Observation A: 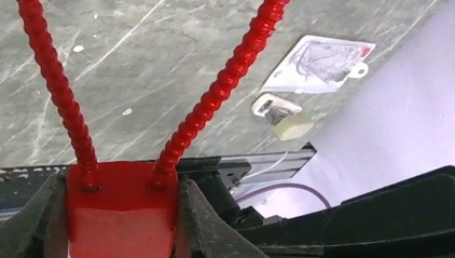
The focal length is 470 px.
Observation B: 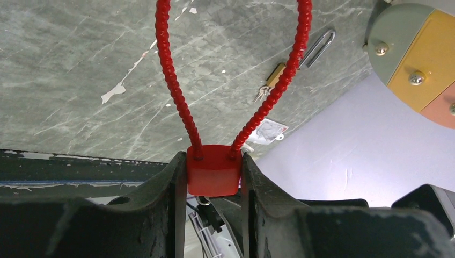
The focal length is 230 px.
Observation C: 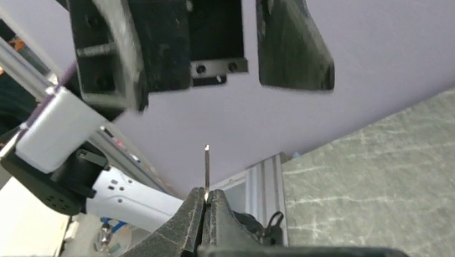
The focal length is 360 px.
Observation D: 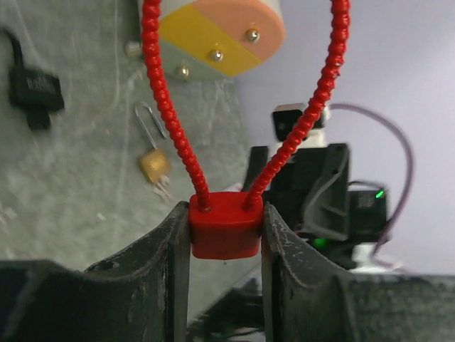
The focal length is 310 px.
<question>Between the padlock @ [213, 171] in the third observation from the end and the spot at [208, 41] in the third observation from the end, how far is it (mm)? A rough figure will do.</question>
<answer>202 millimeters</answer>
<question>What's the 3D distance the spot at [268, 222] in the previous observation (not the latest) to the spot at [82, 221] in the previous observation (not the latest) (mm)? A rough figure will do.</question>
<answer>2862 millimeters</answer>
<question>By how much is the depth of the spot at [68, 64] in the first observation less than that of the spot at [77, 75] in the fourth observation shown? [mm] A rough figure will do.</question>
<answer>128 millimeters</answer>
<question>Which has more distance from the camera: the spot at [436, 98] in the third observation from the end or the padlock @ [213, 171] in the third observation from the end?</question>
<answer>the spot at [436, 98] in the third observation from the end</answer>
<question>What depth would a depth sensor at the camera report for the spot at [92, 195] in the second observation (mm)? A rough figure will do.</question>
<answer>427 millimeters</answer>
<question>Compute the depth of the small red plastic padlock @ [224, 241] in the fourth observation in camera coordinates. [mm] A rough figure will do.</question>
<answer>134 millimeters</answer>
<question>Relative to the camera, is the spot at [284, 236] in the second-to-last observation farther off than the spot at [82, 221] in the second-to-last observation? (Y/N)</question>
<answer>N</answer>
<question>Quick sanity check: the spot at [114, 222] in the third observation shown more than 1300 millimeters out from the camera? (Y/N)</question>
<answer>N</answer>
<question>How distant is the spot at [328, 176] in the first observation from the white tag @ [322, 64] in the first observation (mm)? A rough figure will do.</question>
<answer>310 millimeters</answer>
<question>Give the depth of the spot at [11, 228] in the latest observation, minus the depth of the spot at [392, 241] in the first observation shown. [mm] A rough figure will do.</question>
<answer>172 millimeters</answer>
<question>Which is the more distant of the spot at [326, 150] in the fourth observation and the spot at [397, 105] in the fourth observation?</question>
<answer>the spot at [397, 105] in the fourth observation</answer>
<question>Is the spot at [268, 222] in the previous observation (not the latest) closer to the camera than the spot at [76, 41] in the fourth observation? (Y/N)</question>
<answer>N</answer>
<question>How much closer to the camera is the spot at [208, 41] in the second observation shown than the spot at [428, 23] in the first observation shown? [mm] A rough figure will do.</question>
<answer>429 millimeters</answer>
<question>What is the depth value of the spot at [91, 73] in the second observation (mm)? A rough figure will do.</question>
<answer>240 millimeters</answer>
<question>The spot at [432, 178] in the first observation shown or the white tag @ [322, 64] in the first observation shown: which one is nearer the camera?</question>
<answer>the spot at [432, 178] in the first observation shown</answer>
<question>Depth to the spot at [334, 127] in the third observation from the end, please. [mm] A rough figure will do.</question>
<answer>753 millimeters</answer>
